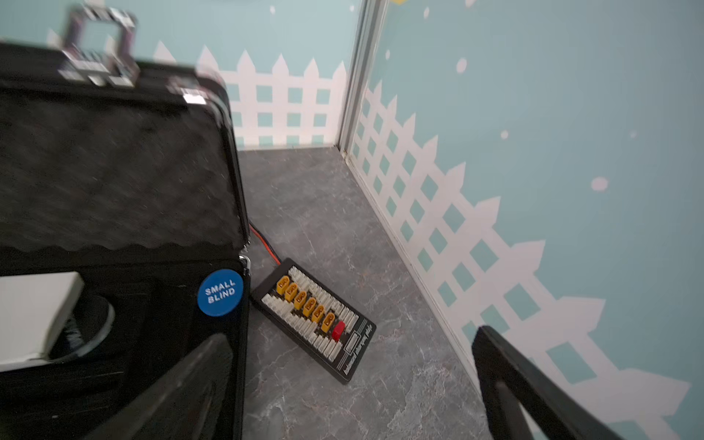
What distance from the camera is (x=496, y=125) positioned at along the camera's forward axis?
32.2cm

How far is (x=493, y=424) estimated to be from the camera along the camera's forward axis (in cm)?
8.4

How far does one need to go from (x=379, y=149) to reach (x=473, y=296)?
32.3 cm

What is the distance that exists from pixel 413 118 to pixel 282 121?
0.312m

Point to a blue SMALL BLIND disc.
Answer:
(220,292)

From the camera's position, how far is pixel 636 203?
0.224 m

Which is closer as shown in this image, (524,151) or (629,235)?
(629,235)

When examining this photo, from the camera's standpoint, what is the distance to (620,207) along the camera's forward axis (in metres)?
0.233

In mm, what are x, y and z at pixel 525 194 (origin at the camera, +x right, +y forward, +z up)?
(221, 303, 22)

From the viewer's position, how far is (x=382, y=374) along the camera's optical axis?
0.318m

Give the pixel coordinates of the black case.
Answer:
[114,171]

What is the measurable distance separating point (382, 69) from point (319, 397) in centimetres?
53.9

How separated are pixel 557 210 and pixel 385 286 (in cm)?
26.1

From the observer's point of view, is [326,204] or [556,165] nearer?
[556,165]

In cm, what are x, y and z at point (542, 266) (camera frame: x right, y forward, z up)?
(23.7, 29.8, -5.9)

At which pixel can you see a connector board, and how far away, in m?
(316,321), 0.318 m

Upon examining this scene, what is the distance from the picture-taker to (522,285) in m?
0.320

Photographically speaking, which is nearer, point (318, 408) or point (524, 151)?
point (318, 408)

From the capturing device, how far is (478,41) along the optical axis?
13.64 inches

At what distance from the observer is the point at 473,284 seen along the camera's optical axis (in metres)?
0.376
